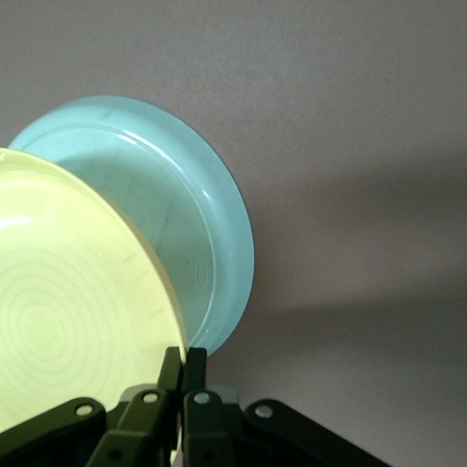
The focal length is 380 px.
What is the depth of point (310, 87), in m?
0.180
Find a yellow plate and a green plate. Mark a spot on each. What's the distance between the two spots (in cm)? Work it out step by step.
Yellow plate: pixel (36, 302), depth ≈ 19.2 cm
Green plate: pixel (192, 243), depth ≈ 20.1 cm
Difference across the image ≈ 8.5 cm
Depth difference = 20.1 - 19.2 = 0.9 cm
Total distance = √(difference across the image² + depth difference²) = √(8.5² + 0.9²) = 8.5 cm
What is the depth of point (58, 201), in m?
0.173
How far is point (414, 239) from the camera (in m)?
0.182
